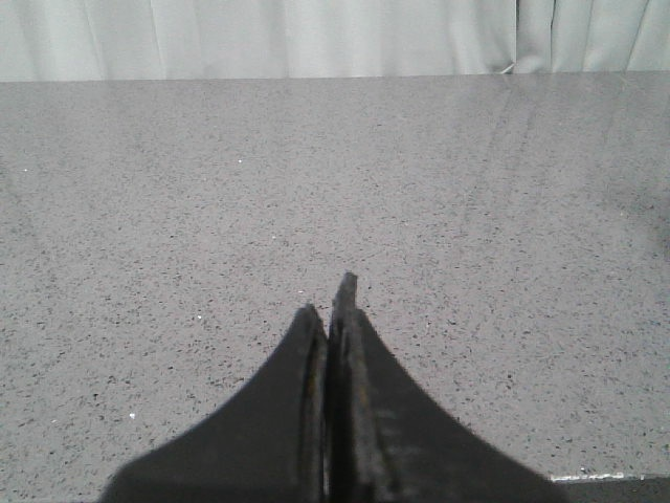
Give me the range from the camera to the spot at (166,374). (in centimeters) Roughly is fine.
31cm.

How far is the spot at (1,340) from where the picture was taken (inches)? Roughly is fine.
13in.

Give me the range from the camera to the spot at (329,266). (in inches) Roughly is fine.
16in.

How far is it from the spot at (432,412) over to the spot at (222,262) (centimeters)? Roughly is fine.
34cm.

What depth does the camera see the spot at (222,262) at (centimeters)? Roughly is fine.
40cm.

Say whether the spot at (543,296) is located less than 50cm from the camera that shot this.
Yep.

